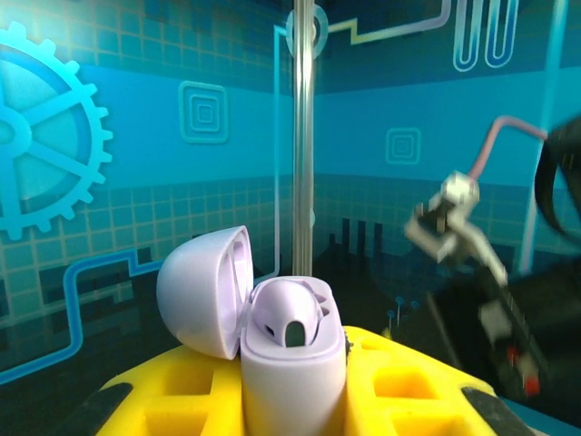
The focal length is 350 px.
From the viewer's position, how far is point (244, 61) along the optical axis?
751 millimetres

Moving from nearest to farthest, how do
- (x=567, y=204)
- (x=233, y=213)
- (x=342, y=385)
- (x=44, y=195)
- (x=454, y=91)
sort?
(x=342, y=385)
(x=44, y=195)
(x=567, y=204)
(x=454, y=91)
(x=233, y=213)

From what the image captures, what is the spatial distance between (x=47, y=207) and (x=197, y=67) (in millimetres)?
360

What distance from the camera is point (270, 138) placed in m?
0.835

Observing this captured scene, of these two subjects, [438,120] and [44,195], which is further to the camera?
[438,120]

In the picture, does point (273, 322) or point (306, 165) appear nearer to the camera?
point (273, 322)

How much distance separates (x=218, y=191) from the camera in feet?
2.439

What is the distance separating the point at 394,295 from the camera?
2.657 ft

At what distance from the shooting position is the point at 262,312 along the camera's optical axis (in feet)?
0.224

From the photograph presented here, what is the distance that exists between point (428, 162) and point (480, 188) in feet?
0.368

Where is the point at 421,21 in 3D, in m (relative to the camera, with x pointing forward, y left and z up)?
(0.681, -0.255, 0.381)

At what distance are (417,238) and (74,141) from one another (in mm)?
519

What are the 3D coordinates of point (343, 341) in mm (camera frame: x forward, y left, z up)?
(63, -10, -22)

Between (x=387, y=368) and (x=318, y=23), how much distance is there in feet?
2.996

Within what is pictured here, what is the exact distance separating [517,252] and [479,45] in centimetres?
37.7

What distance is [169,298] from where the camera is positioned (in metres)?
0.065

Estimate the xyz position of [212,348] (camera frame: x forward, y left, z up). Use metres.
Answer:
(0.062, 0.014, -0.023)

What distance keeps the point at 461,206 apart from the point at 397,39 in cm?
61.0

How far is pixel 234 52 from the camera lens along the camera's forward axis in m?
0.728

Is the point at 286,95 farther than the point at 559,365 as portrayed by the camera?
Yes

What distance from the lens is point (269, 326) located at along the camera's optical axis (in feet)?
0.215

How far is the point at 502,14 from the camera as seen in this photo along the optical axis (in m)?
0.593

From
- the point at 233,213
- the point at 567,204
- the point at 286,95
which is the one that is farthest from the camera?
the point at 286,95
